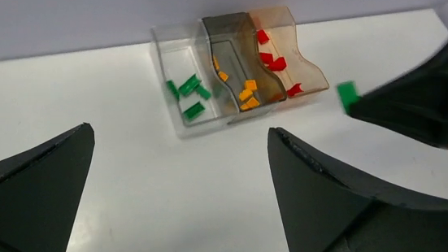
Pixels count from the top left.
From this vantage point, how far off is the green lego located at (348, 94)?

31.3 cm

Tell me if the green lego located at (348, 94) is further right than the fingers. Write 1 for yes and 0 for no.

1

